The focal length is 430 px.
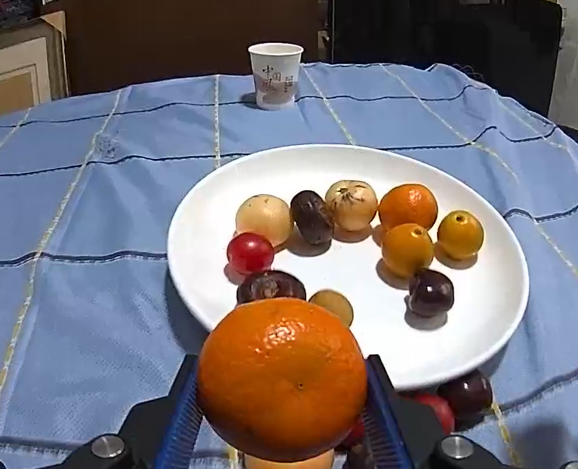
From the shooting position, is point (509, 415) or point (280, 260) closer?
point (509, 415)

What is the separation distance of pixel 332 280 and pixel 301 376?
0.202 meters

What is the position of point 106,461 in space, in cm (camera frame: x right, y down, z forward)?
(-3.3, 4.1, 6.4)

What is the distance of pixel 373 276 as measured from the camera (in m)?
0.300

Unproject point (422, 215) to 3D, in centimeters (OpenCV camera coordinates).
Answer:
(9.8, -1.4, 30.3)

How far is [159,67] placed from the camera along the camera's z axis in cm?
124.8

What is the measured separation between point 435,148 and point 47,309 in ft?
1.462

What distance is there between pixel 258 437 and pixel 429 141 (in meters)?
0.480

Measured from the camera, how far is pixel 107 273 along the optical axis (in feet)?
0.993

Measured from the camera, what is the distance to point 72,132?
0.515 m

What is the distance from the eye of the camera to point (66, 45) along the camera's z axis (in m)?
1.131

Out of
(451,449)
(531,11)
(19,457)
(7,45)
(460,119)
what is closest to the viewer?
(451,449)

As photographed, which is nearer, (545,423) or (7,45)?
(545,423)

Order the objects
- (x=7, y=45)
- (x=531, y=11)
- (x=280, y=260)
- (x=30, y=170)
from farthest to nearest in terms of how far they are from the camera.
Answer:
1. (x=531, y=11)
2. (x=7, y=45)
3. (x=30, y=170)
4. (x=280, y=260)

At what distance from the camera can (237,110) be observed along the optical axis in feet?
1.842

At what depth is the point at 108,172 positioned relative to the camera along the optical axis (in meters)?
0.422

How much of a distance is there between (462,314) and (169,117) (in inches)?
17.48

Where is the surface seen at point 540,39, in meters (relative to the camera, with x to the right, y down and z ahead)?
(1.013, -0.805, 1.374)

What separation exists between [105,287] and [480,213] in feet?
0.996

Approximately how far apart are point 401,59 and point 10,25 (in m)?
1.303

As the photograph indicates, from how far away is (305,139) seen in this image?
0.496 meters

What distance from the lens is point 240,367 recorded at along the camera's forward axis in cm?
9.6

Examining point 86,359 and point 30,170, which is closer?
point 86,359
